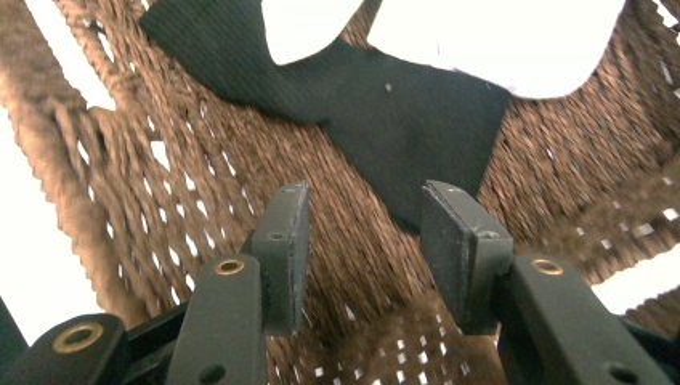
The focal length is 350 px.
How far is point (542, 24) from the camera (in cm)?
17.4
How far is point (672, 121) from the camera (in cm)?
18.7
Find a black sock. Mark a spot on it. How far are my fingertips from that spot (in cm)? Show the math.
Where the fingertips would meet: pixel (366, 212), depth ≈ 11.2 cm
Black sock: pixel (409, 116), depth ≈ 19.3 cm
Ahead = object depth − fingertip depth = 19.3 − 11.2 = 8.1 cm
Right of the fingertips ≈ 3.0 cm
Down from the fingertips ≈ -4.8 cm
Distance = √(ahead² + right² + down²) = √(8.1² + 3.0² + (-4.8)²) = 9.9 cm
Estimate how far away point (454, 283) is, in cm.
8.1
